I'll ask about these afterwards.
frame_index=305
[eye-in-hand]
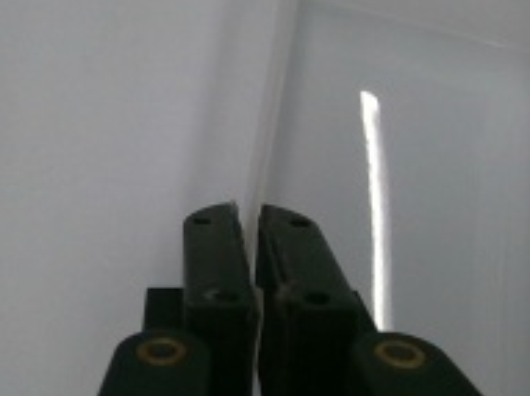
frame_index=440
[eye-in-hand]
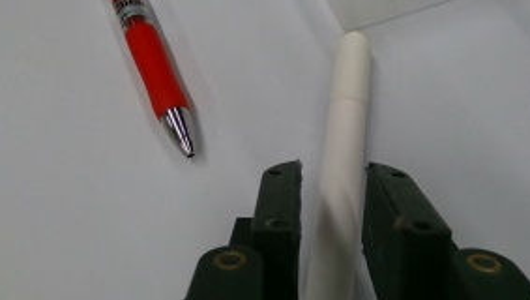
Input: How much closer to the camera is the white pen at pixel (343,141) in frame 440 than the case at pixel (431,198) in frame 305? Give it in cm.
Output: 2.2 centimetres
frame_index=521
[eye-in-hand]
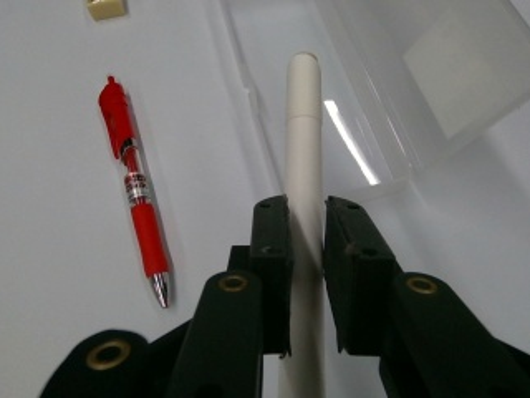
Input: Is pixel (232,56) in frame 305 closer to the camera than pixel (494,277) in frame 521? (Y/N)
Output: Y
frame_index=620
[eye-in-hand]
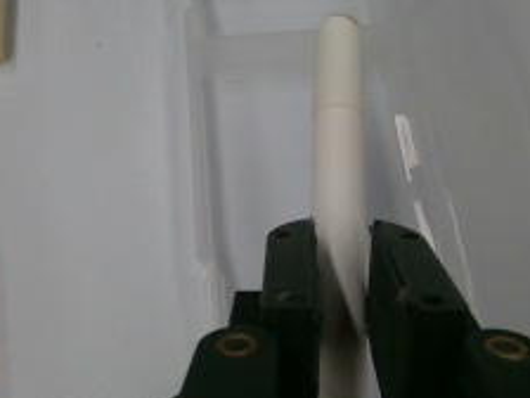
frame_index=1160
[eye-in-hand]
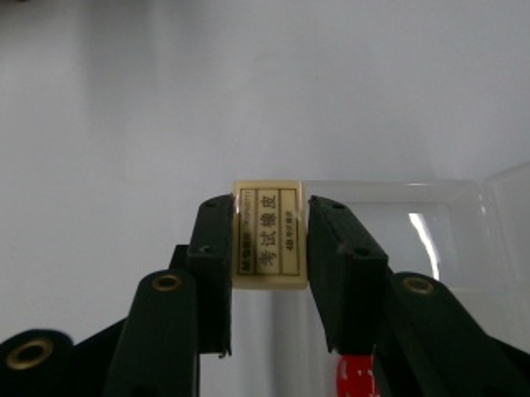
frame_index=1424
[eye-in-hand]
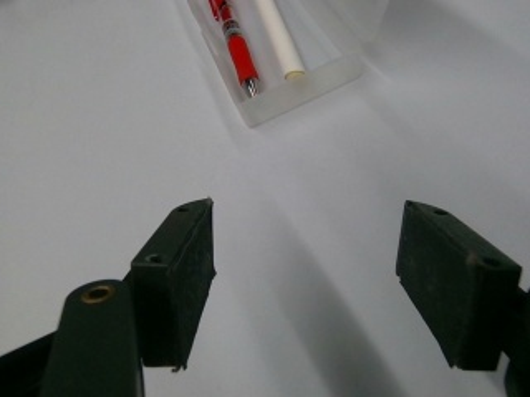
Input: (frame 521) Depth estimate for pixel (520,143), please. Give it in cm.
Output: approximately 21.1 centimetres
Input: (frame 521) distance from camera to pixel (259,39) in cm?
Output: approximately 24.8 centimetres
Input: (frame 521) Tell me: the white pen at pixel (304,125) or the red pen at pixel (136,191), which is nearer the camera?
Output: the white pen
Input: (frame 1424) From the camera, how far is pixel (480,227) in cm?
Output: approximately 14.2 centimetres
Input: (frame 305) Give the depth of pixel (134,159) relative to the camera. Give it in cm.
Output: approximately 12.4 centimetres
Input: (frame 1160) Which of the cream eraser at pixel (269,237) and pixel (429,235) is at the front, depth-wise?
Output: the cream eraser at pixel (269,237)
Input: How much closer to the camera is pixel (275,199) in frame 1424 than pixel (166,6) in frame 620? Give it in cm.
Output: 2.8 centimetres
